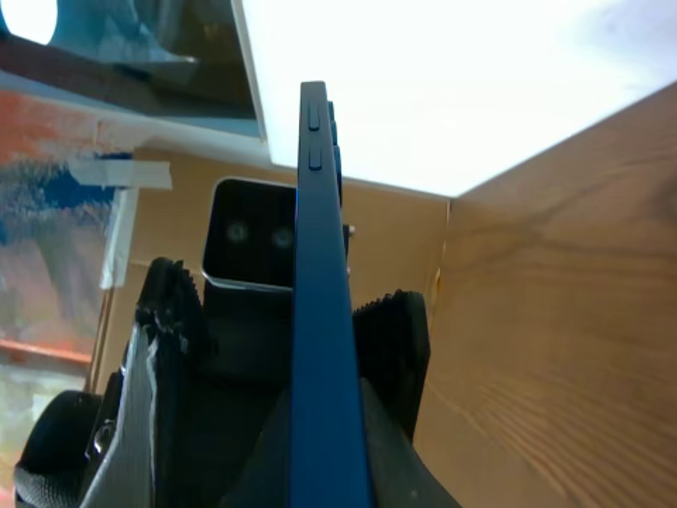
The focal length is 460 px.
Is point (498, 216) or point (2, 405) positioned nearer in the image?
point (498, 216)

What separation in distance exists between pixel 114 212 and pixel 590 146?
0.768m

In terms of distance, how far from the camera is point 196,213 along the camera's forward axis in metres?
0.847

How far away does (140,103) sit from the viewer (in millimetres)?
858

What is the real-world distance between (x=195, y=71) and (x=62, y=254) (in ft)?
1.378

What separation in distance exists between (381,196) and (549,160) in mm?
395

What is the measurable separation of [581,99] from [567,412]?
289 millimetres

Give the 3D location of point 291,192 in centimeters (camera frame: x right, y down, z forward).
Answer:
(-1.9, -2.5, 18.4)

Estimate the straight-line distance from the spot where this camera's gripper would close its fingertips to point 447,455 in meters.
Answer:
0.659

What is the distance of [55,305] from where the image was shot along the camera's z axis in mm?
820

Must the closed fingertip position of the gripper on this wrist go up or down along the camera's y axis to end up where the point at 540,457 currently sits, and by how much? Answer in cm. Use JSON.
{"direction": "down", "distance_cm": 16.5}

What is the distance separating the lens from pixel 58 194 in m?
0.831

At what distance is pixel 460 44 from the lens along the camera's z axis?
401mm

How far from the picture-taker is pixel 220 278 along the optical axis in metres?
0.174

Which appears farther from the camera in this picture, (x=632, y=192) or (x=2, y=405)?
(x=2, y=405)

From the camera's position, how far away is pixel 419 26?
1.283ft

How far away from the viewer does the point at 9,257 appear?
0.817 metres

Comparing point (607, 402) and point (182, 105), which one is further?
point (182, 105)

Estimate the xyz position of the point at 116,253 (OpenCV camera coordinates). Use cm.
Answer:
(-41.5, -0.1, 83.3)

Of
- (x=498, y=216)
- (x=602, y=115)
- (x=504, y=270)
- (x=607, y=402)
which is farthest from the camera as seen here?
(x=498, y=216)

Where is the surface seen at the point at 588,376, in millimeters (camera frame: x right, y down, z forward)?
(217, 106, 406)

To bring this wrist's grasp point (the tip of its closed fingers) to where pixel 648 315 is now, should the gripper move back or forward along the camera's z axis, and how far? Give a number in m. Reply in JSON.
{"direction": "forward", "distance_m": 0.259}

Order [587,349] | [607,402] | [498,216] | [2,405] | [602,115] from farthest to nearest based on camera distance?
[2,405], [498,216], [602,115], [587,349], [607,402]

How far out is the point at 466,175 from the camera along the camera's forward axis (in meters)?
0.742

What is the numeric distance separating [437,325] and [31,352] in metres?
0.745

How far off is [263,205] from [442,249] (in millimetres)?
743

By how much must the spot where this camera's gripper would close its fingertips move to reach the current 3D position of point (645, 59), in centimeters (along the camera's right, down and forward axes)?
(23.6, -18.1, 25.8)
